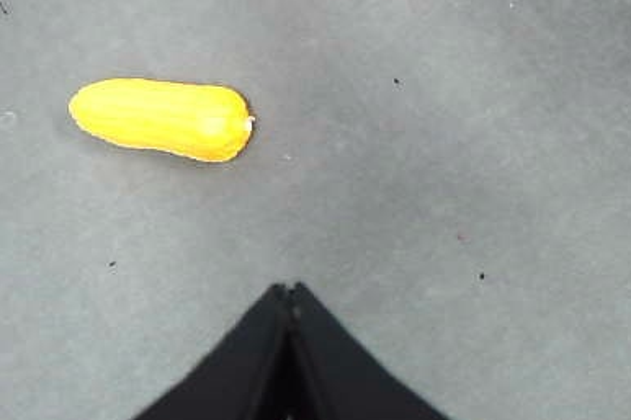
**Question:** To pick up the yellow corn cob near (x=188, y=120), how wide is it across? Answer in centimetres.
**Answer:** A gripper closing on the yellow corn cob near (x=188, y=120) needs an opening of about 4.3 cm.

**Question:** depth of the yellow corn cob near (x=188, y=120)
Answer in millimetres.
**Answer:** From the lens, the yellow corn cob near (x=188, y=120) is about 457 mm away.

